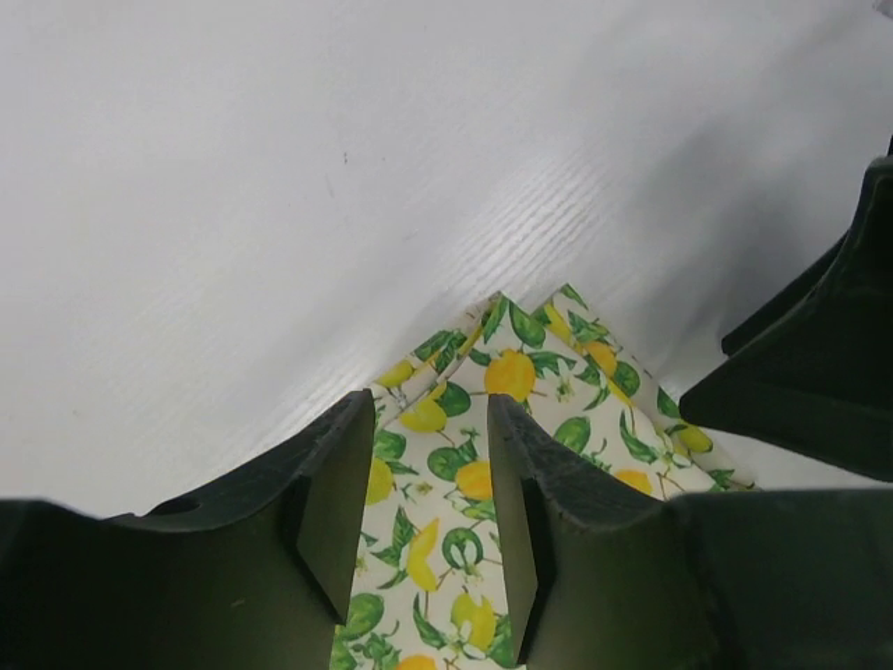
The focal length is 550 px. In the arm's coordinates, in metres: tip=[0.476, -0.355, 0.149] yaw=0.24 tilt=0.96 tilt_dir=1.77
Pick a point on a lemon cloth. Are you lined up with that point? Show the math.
Lemon cloth: pixel (429, 589)
Where the gripper would land if lowered straight down: (426, 392)
Offset right in the picture ≈ 0.000 m
Offset up in the picture ≈ -0.089 m
Picture right, in the arm's axes = (cos(yaw), sin(yaw)) = (cos(0.24), sin(0.24)) = (0.971, 0.238)
Picture up, in the arm's axes = (-sin(yaw), cos(yaw)) = (-0.238, 0.971)
Move = offset right × picture right + offset up × picture up = 0.000 × (0.971, 0.238) + (-0.089) × (-0.238, 0.971) = (0.021, -0.086) m
New position = tip + move = (0.476, -0.355) + (0.021, -0.086) = (0.497, -0.441) m
Distance to move = √(0.021² + (-0.086)²) = 0.089 m
Lined up (within 0.02 m)? 0.089 ≥ 0.02, so no
